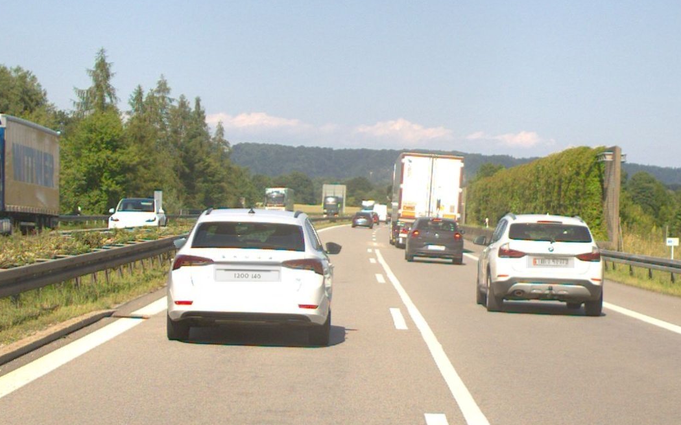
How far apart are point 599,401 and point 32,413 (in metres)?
4.75

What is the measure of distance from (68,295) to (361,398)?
11.5 m

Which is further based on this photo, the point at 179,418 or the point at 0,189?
the point at 0,189

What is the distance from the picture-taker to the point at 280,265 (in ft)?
70.1

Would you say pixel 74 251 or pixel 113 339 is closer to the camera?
pixel 113 339

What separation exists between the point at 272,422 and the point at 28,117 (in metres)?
56.8

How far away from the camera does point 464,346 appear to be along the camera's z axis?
24.3 metres

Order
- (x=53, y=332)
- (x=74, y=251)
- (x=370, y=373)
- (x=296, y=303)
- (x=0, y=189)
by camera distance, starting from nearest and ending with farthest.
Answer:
(x=370, y=373), (x=296, y=303), (x=53, y=332), (x=74, y=251), (x=0, y=189)

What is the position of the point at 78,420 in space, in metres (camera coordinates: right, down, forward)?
(-1.79, 1.42, 15.15)

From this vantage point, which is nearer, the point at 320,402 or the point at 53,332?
the point at 320,402

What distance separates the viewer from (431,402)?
17.2 meters

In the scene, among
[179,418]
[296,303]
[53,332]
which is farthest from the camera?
[53,332]

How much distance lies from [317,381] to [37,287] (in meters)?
6.56

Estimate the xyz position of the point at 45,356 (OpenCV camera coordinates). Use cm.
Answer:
(-276, 133, 2073)

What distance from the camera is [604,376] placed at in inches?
802

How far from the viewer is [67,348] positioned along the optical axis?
2181cm

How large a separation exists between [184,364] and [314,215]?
244 centimetres

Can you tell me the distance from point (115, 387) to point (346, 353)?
499 cm

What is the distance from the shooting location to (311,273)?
21.5m

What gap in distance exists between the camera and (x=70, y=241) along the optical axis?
3127 centimetres

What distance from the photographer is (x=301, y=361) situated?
69.3 ft

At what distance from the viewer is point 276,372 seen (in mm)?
19742

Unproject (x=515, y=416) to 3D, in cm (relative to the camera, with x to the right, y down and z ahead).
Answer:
(128, 148, 1619)
